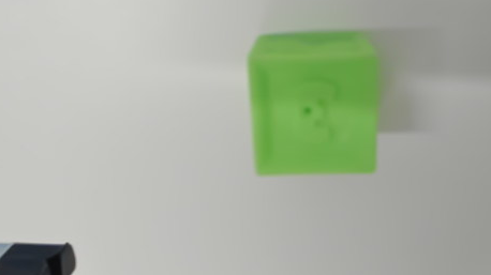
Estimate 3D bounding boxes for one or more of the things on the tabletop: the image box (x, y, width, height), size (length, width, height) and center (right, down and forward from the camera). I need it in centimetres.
- green block: [249, 32, 131, 142], [5.6, 5.2, 5.2], [3.2, -1.9, 25.0] cm

